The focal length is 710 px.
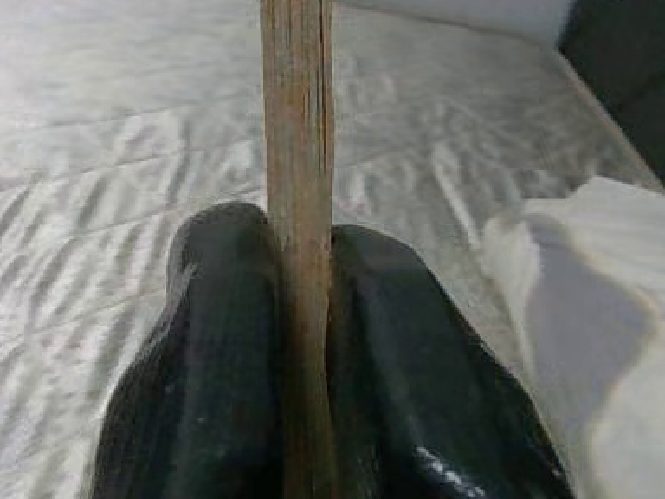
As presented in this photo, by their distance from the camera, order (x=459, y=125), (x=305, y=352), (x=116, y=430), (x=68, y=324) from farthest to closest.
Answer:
1. (x=459, y=125)
2. (x=68, y=324)
3. (x=305, y=352)
4. (x=116, y=430)

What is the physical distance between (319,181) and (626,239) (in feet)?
1.876

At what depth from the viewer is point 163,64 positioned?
3.156 feet

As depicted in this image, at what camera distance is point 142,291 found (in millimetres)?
607

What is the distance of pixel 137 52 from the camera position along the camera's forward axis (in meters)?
0.973

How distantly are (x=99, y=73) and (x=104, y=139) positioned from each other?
169mm

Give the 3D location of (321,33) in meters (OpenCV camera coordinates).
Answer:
(-0.002, -0.029, 0.094)

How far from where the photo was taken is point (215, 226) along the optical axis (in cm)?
8.7

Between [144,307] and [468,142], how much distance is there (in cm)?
56.2

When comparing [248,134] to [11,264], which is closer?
[11,264]

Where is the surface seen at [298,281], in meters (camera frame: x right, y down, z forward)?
(-0.005, 0.004, 0.093)

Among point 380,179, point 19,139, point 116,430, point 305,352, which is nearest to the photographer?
point 116,430

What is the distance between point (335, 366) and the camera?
8.0 cm

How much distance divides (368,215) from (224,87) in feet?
1.011

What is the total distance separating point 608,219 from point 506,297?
0.116 meters

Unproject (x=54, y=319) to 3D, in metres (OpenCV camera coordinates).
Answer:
(-0.225, 0.057, 0.556)

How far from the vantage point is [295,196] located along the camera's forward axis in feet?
0.309

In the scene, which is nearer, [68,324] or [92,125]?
[68,324]

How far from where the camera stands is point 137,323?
57.8 cm

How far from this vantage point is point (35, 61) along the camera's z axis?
883 millimetres

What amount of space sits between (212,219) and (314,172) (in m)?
0.015

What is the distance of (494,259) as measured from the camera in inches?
29.03

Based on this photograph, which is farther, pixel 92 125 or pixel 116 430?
pixel 92 125
